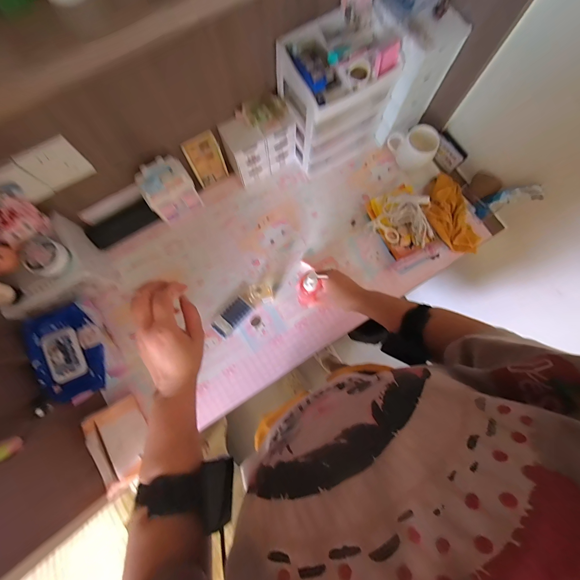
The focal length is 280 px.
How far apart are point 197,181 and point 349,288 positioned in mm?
468

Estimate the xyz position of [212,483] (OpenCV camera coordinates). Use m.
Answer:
(-0.086, 0.214, 0.315)

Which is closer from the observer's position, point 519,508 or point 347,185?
point 519,508

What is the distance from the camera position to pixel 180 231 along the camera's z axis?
722mm

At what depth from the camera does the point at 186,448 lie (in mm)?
343

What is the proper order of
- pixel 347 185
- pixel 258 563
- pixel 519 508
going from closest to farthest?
pixel 519 508 → pixel 258 563 → pixel 347 185

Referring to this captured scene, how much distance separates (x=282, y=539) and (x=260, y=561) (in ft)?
0.061

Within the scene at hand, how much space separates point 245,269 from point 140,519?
49.6 cm

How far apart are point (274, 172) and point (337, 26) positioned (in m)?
0.316

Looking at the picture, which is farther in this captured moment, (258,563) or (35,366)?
(35,366)

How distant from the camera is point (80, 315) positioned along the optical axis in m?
0.576

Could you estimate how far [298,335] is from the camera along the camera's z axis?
2.224 feet

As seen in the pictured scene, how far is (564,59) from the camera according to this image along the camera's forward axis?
1.613 feet

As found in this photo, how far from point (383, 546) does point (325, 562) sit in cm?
3.7

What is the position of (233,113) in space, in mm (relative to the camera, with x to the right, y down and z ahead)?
(-127, -393, 630)

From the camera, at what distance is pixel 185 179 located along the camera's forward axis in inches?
24.75

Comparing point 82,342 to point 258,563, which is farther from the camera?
point 82,342

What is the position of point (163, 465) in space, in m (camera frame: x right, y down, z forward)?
(-0.143, 0.198, 0.321)

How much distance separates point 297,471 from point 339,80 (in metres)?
0.661

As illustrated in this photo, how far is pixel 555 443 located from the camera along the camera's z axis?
0.182 metres

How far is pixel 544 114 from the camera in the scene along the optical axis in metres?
0.601

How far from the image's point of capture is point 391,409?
0.256 metres

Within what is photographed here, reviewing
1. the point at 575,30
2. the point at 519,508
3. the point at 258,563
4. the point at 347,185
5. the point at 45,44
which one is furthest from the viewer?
the point at 347,185
